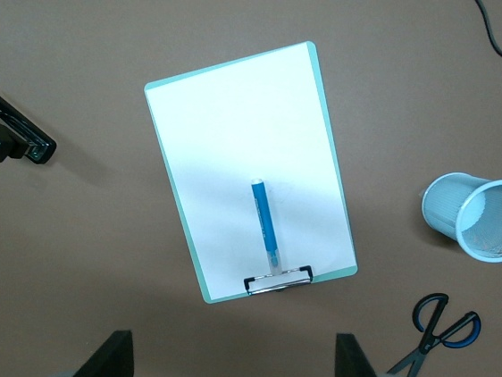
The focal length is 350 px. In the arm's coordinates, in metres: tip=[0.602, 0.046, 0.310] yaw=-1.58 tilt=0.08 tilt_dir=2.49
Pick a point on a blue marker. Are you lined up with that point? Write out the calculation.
Blue marker: pixel (259, 191)
Going straight down, the gripper lands at: (260, 220)
Offset right in the picture ≈ 0.000 m
Offset up in the picture ≈ 0.038 m
Picture right, in the arm's axes = (cos(yaw), sin(yaw)) = (cos(-1.58), sin(-1.58)) = (-0.009, -1.000)
Picture up, in the arm's axes = (-sin(yaw), cos(yaw)) = (1.000, -0.009)
Move = offset right × picture right + offset up × picture up = 0.000 × (-0.009, -1.000) + 0.038 × (1.000, -0.009) = (0.038, 0.000) m
New position = tip + move = (0.602, 0.046) + (0.038, 0.000) = (0.640, 0.046) m
Distance to move = √(0.038² + 0.000²) = 0.038 m
Lined up (within 0.02 m)? 0.038 ≥ 0.02, so no
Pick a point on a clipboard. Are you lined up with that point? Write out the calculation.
Clipboard: pixel (237, 121)
Going straight down, the gripper lands at: (260, 220)
Offset right in the picture ≈ -0.028 m
Offset up in the picture ≈ 0.129 m
Picture right, in the arm's axes = (cos(yaw), sin(yaw)) = (cos(-1.58), sin(-1.58)) = (-0.009, -1.000)
Picture up, in the arm's axes = (-sin(yaw), cos(yaw)) = (1.000, -0.009)
Move = offset right × picture right + offset up × picture up = -0.028 × (-0.009, -1.000) + 0.129 × (1.000, -0.009) = (0.129, 0.027) m
New position = tip + move = (0.602, 0.046) + (0.129, 0.027) = (0.731, 0.073) m
Distance to move = √(0.129² + 0.027²) = 0.132 m
Lined up (within 0.02 m)? 0.132 ≥ 0.02, so no
